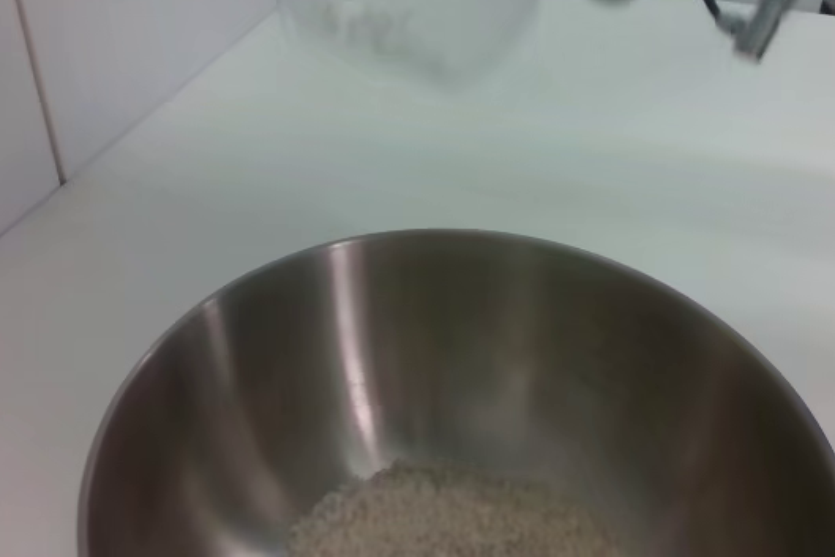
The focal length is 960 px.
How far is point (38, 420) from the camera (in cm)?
41.8
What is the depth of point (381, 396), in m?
0.383
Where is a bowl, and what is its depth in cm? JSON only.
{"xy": [505, 355], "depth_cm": 38.2}
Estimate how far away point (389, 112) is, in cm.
62.5
